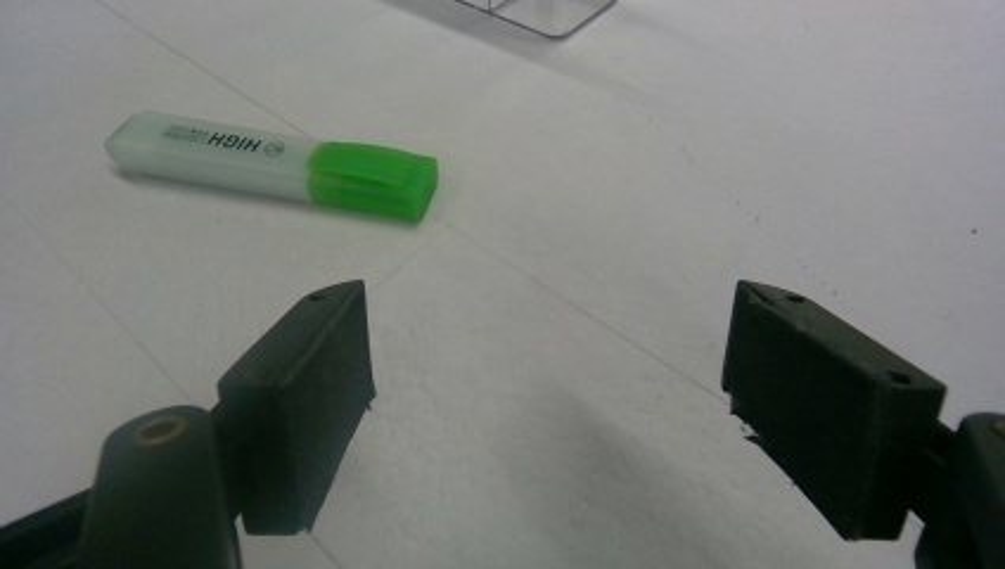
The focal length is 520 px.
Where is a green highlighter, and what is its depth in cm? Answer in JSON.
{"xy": [368, 178], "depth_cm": 17.2}
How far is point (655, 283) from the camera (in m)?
0.166
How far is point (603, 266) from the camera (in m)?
0.169
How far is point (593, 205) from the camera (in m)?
0.185
